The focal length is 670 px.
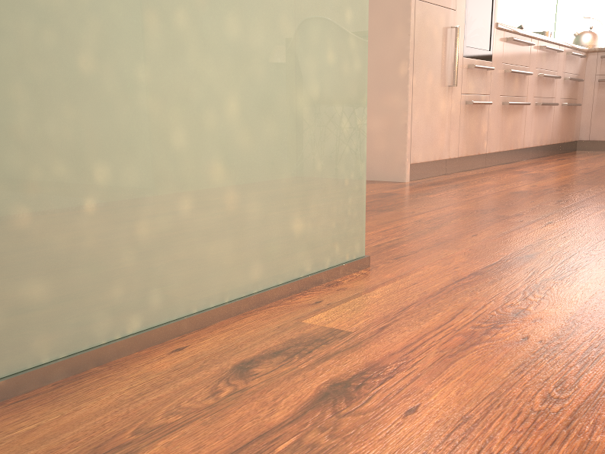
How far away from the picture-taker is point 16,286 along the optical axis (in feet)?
2.82

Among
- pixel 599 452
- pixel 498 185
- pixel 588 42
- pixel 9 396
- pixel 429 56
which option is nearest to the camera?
pixel 599 452

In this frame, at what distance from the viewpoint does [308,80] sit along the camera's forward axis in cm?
135

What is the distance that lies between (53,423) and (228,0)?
73 centimetres

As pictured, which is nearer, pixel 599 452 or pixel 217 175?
pixel 599 452

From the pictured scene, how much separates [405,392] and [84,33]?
0.63 m

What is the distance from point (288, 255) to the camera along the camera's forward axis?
1341mm

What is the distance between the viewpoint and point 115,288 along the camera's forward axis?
3.25 feet

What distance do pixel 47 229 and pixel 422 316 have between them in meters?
0.65

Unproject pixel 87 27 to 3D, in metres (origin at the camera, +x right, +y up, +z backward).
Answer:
(-0.29, 0.26, -0.93)

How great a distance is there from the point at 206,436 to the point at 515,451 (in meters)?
0.34

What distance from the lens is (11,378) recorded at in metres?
0.85

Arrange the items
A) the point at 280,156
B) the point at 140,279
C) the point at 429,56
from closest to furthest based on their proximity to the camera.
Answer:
the point at 140,279 → the point at 280,156 → the point at 429,56

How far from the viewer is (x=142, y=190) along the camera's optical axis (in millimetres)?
1024

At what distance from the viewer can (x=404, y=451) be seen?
0.70 metres

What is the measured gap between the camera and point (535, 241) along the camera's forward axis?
1.89 m

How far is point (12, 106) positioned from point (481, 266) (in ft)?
3.63

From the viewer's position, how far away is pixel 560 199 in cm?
281

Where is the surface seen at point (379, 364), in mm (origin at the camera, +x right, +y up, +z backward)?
(112, -199, -959)

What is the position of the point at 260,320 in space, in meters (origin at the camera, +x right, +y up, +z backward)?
(-0.07, -0.16, -1.18)

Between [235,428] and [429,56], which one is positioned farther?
[429,56]

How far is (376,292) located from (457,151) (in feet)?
9.60

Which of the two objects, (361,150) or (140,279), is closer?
(140,279)
